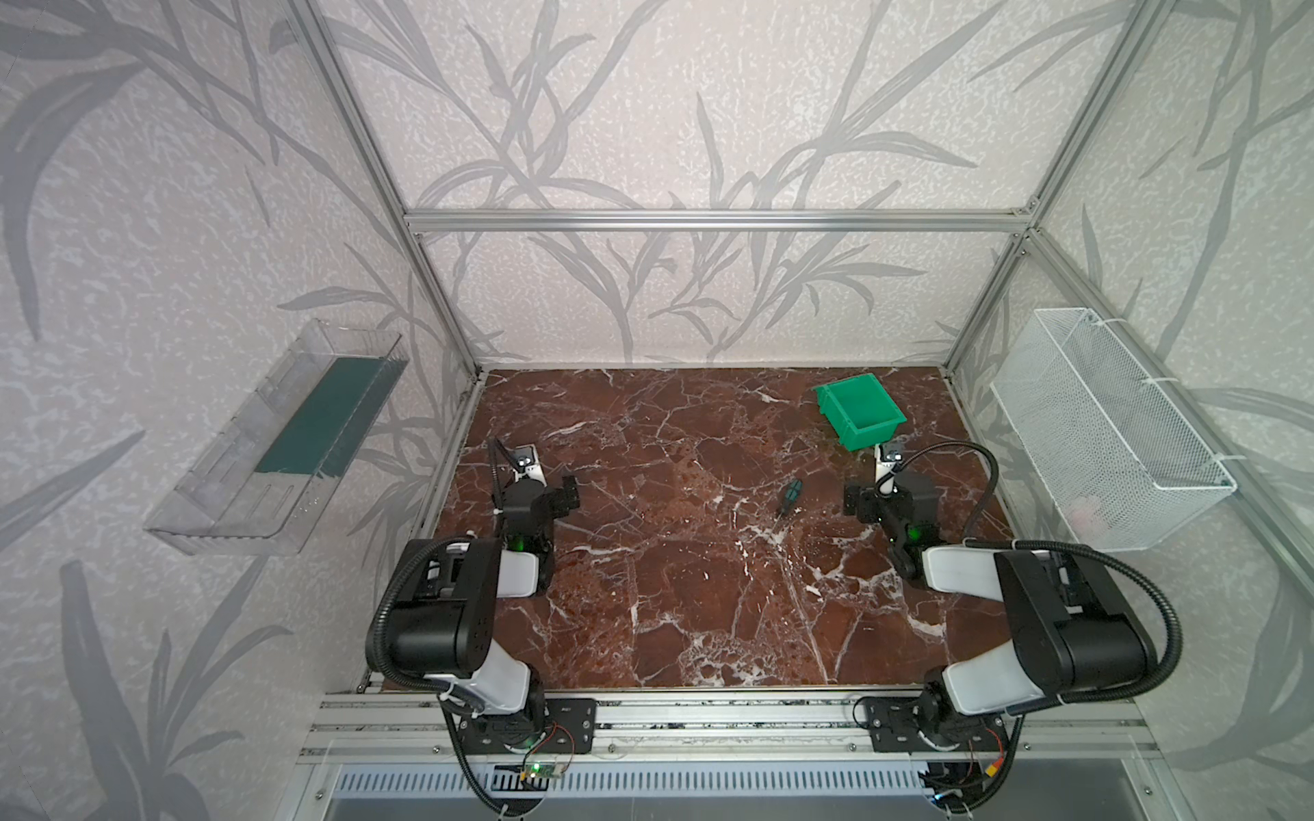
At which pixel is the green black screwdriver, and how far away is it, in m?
(795, 490), 0.997 m
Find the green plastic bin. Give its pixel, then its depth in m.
(859, 410), 1.052 m
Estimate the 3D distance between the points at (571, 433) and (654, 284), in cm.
37.6
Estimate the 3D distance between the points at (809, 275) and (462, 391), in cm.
87.5
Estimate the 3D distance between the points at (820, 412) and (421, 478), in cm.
87.6
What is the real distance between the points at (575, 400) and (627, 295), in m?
0.269
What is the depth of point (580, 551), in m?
0.936
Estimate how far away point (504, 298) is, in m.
1.121
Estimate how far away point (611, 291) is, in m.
1.114
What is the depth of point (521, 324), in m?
1.176
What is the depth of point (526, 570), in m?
0.659
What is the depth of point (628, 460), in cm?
106.5
